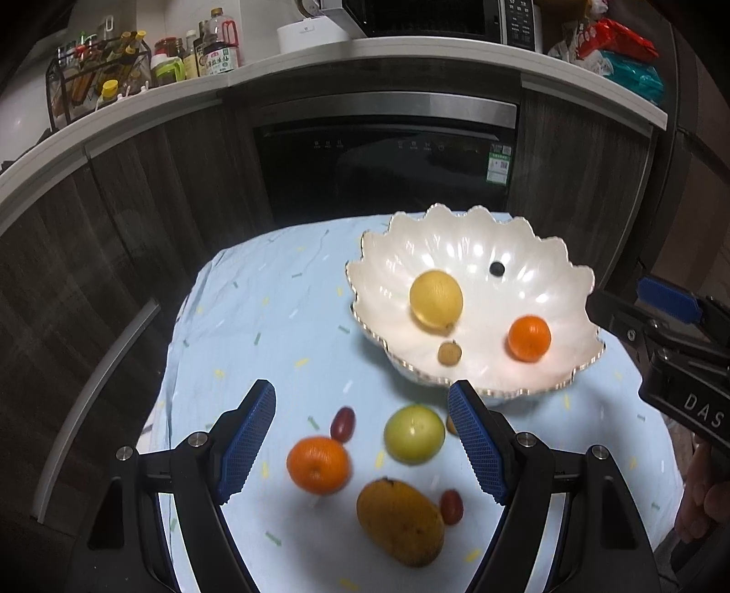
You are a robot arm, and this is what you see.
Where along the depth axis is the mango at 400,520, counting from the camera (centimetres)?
14.2 cm

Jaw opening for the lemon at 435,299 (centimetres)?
5.7 cm

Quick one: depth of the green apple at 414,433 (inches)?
7.1 in

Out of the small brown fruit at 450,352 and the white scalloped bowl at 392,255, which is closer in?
The small brown fruit

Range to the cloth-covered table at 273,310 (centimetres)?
32.6 cm

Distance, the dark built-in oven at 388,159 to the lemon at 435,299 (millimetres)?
402 mm

